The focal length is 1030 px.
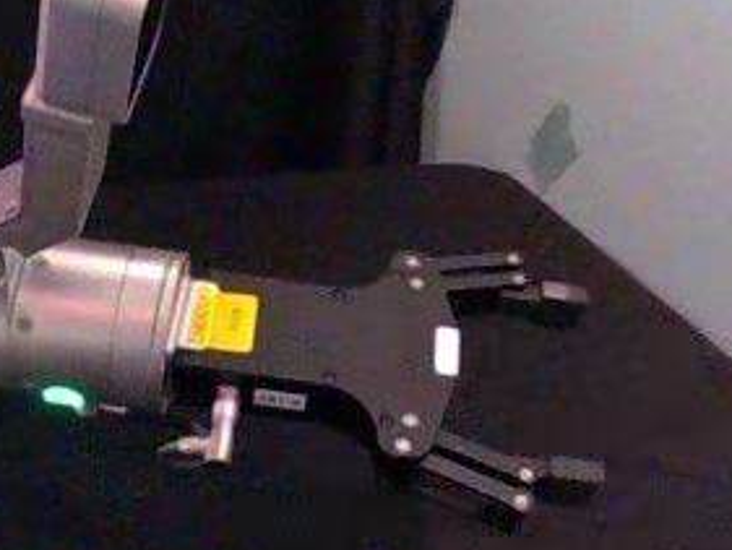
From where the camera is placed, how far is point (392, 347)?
1.164 ft

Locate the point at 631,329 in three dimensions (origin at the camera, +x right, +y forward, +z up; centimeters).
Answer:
(16.9, 64.8, -3.5)

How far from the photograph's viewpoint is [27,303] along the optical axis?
0.331 meters

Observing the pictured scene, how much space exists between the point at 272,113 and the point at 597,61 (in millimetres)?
346

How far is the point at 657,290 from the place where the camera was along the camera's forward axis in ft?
2.289

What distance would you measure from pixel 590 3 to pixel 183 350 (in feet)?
1.648

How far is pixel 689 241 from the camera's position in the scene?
660 millimetres

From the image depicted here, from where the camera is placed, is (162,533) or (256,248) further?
(256,248)

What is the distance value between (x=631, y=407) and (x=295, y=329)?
0.281m

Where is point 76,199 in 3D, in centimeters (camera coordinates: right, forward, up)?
(-8.2, 29.2, 2.1)

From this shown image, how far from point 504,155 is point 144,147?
0.325 metres

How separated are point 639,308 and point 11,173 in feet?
1.504

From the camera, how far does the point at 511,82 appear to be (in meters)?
0.854

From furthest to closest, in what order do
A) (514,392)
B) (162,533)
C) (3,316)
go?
1. (514,392)
2. (162,533)
3. (3,316)

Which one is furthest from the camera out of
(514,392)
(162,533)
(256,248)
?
(256,248)

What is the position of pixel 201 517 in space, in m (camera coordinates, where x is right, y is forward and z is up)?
(-0.074, 0.464, -0.110)

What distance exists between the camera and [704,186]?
0.641 m

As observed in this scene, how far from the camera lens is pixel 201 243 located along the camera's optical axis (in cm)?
70.5

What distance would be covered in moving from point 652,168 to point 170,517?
0.403 m

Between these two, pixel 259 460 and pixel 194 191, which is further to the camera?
pixel 194 191

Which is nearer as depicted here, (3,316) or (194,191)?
(3,316)

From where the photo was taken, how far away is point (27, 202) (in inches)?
11.58

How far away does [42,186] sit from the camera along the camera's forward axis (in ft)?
0.942
